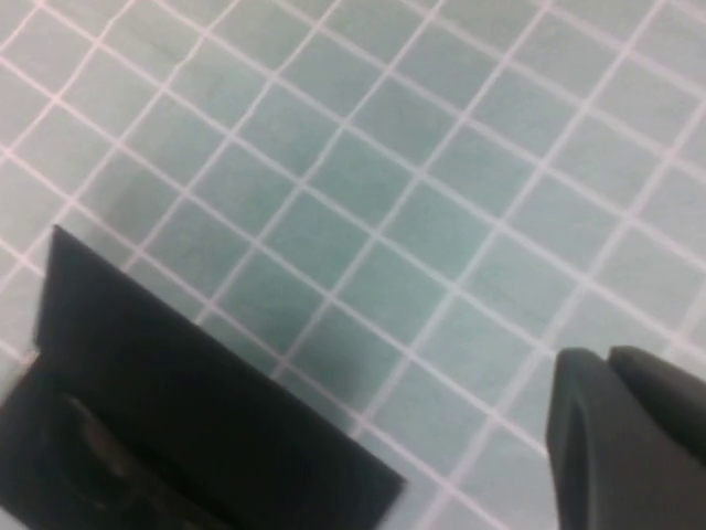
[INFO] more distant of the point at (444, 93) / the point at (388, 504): The point at (444, 93)
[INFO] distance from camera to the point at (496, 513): 31.4 cm
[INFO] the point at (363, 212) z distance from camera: 35.8 cm
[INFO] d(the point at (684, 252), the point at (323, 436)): 20.2 cm
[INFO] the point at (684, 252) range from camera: 33.7 cm
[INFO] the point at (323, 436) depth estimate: 33.0 cm
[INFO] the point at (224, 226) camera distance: 36.4 cm
